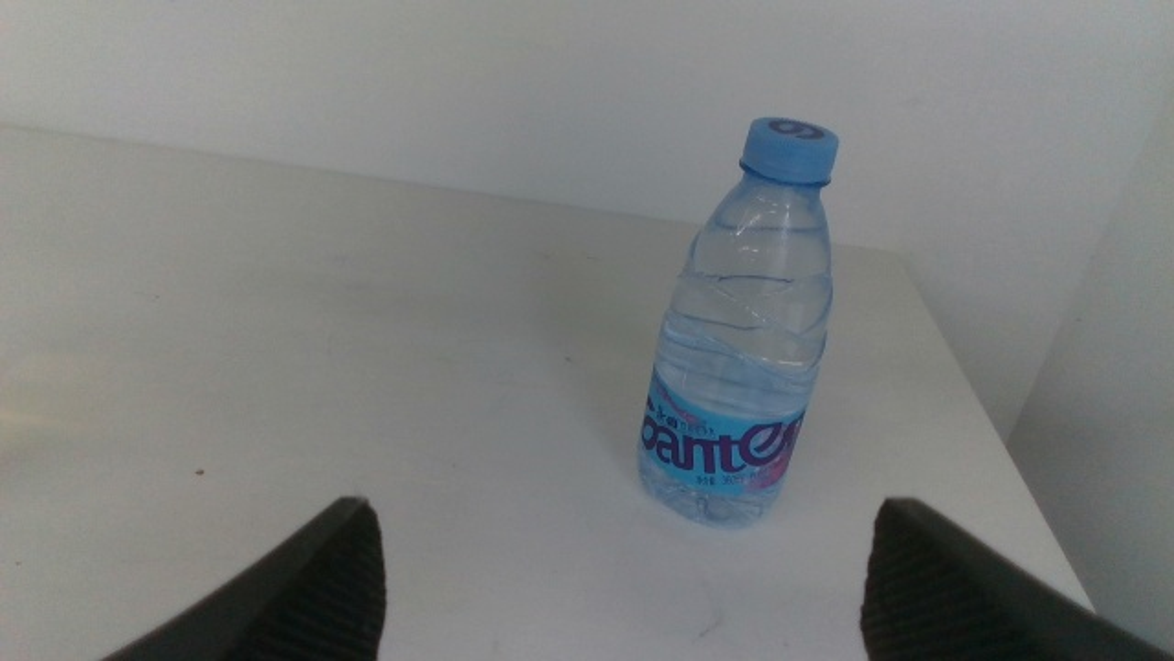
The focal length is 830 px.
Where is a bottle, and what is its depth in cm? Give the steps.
Position in the image: (743, 327)
Endpoints: (672, 301), (824, 341)
Apparent span = sqrt((824 - 672)^2 + (341 - 301)^2) = 157 px
Real span: about 5.9 cm
Depth = focal length * real span / apparent span = 830 * 5.9 / 157 = 31.2 cm
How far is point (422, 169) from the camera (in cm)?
62.8
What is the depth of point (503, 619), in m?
0.294
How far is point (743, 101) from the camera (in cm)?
58.6
